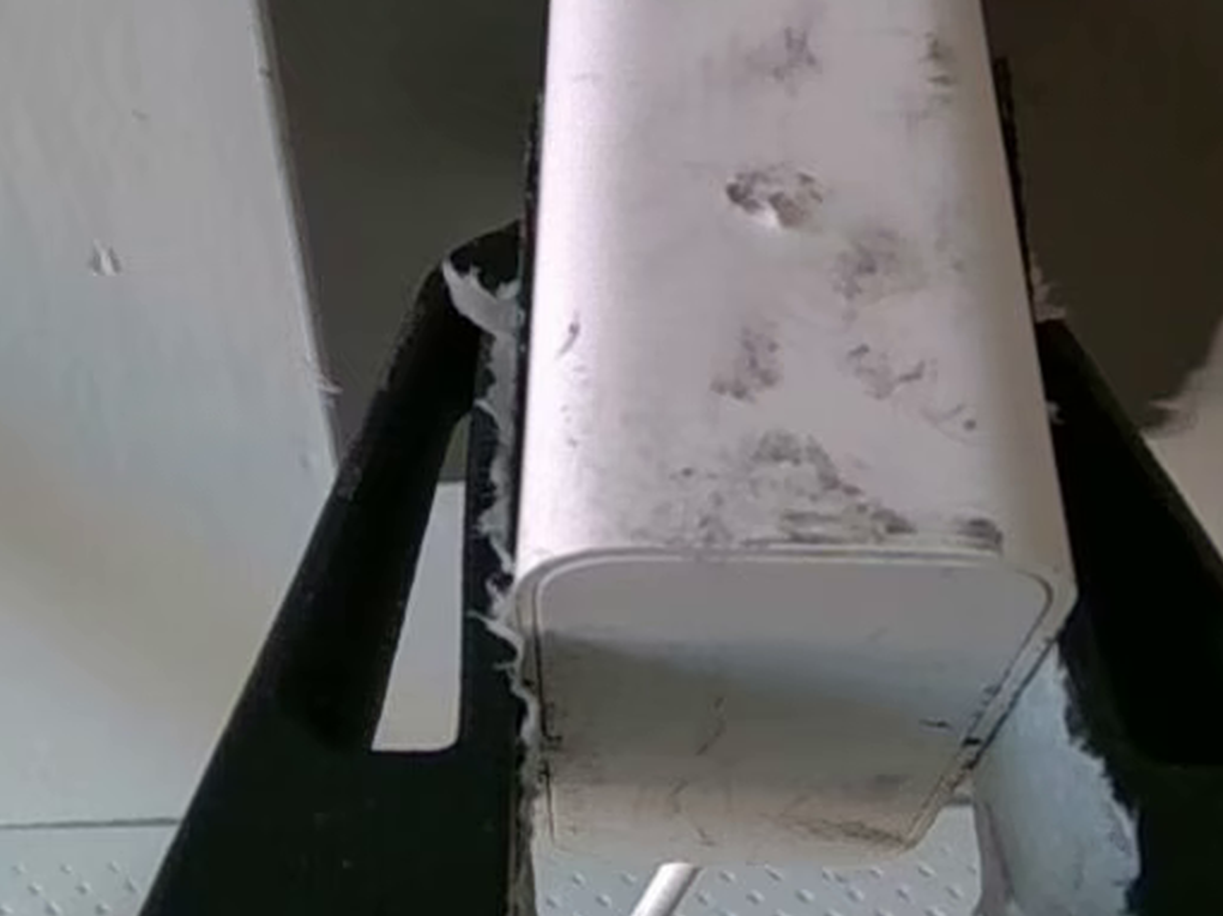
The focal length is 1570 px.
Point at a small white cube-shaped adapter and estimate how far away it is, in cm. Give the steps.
Location: (790, 600)
Edge pixels: (526, 392), (1041, 400)
Apparent size = √((1041 − 526)² + (400 − 392)²) = 515 px
True size ≈ 2.9 cm
Distance from the camera = focal length × true size ÷ apparent size = 1570 × 2.9 ÷ 515 = 8.8 cm
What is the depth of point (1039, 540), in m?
0.084
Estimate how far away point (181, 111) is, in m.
0.138
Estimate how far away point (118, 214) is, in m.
0.145
